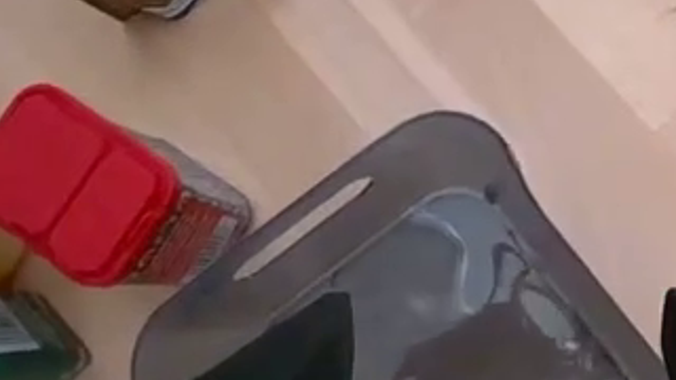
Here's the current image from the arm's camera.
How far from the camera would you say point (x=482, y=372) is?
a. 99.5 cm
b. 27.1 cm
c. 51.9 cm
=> b. 27.1 cm
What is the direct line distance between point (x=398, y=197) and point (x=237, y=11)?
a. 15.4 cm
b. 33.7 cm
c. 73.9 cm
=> a. 15.4 cm
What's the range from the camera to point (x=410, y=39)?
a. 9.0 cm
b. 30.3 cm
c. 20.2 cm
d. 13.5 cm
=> b. 30.3 cm
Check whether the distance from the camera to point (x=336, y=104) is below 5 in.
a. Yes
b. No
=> b. No
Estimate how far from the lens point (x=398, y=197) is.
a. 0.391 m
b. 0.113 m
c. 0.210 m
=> c. 0.210 m
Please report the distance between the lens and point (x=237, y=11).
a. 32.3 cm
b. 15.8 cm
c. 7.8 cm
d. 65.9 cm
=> a. 32.3 cm
